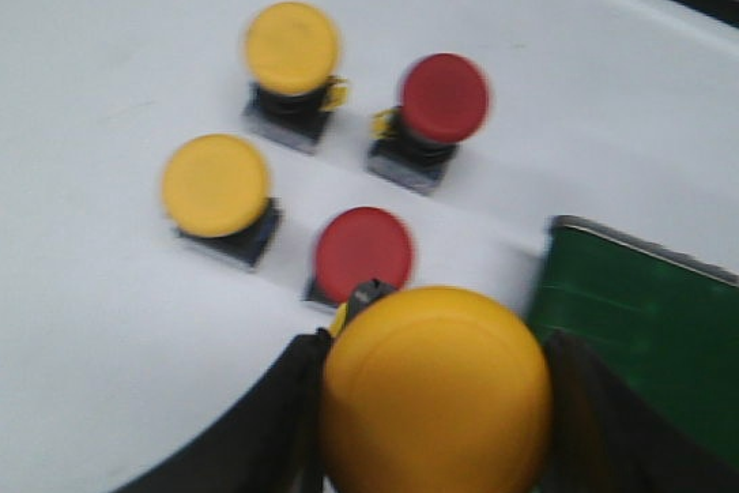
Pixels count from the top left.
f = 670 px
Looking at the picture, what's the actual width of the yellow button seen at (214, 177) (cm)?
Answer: Roughly 3.6 centimetres.
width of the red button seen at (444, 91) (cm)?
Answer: Roughly 3.5 centimetres.
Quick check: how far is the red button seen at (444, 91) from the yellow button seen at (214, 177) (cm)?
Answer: Roughly 9.5 centimetres.
